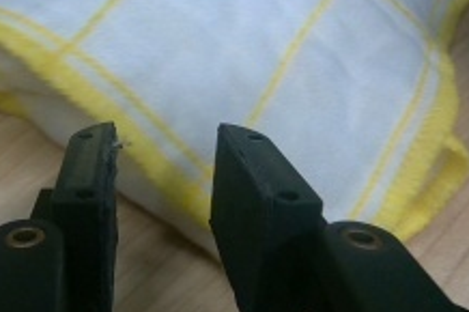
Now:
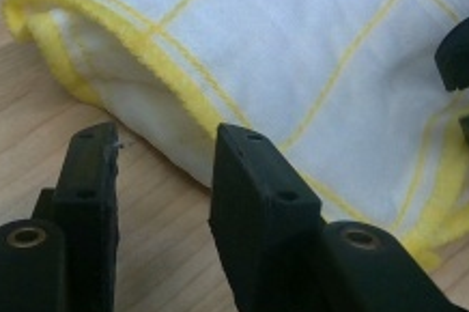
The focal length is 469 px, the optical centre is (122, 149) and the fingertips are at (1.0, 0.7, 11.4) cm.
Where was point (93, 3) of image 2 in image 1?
out of view
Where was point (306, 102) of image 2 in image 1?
[245, 108]
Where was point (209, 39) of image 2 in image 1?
[129, 53]
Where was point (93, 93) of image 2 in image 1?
[18, 107]
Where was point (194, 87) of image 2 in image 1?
[114, 108]
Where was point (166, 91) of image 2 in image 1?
[84, 115]
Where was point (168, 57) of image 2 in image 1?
[83, 78]
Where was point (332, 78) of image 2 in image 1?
[275, 78]
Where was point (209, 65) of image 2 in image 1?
[130, 82]
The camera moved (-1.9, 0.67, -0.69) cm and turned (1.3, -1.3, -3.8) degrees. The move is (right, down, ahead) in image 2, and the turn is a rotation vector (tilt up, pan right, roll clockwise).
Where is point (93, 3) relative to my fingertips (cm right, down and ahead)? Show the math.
Same point in image 1: out of view, so can't triangulate
Depth by eye ≈ 10.8 cm
Right of the camera = (x - centre x) × depth / focal length = (93 - 122) × 10.8 / 469 = -0.7 cm
Down from the camera = (y - centre y) × depth / focal length = (3 - 149) × 10.8 / 469 = -3.4 cm
Offset = (right, down, depth) - fingertips = (-0.7, -3.4, 10.8) - (1.0, 0.7, 11.4) = (-1.7, -4.1, -0.6) cm
Would the fingertips close on that exact spot? no
